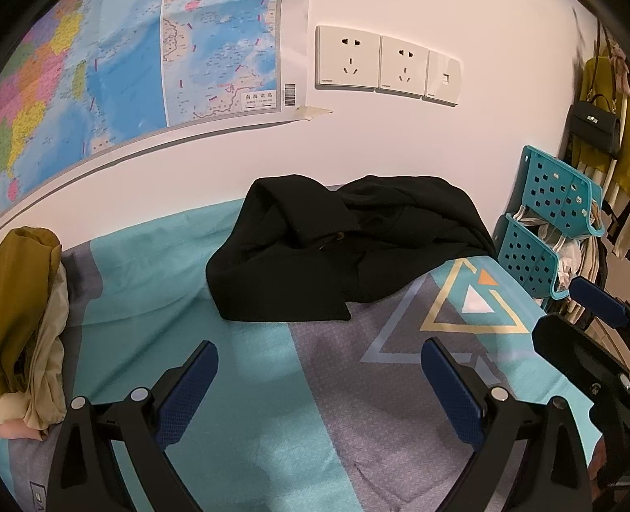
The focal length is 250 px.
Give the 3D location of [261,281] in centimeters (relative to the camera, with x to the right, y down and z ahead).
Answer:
(-3.6, 1.7, 16.6)

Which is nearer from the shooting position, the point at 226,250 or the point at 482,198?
the point at 226,250

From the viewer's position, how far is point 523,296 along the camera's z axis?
172 mm

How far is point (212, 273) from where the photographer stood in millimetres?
169

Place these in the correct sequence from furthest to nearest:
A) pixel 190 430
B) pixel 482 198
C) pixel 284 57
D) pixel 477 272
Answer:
1. pixel 482 198
2. pixel 477 272
3. pixel 284 57
4. pixel 190 430

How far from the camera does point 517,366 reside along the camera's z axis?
12.6cm

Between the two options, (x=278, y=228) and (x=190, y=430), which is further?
(x=278, y=228)

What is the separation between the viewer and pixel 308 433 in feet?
0.353

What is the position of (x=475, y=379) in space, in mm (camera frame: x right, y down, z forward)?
(47, 35, 55)

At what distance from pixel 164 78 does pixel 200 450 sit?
0.833 ft

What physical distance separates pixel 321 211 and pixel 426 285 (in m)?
0.101

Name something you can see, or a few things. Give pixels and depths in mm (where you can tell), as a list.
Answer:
- large black garment (342, 243): 190 mm
- map (113, 71)
- bedspread (256, 371): 136 mm

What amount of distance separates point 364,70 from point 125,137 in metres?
0.215

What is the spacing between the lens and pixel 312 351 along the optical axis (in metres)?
0.148

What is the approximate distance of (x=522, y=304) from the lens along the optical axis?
166 millimetres

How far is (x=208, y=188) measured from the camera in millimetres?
210

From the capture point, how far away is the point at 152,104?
142mm

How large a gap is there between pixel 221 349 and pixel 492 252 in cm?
26.9
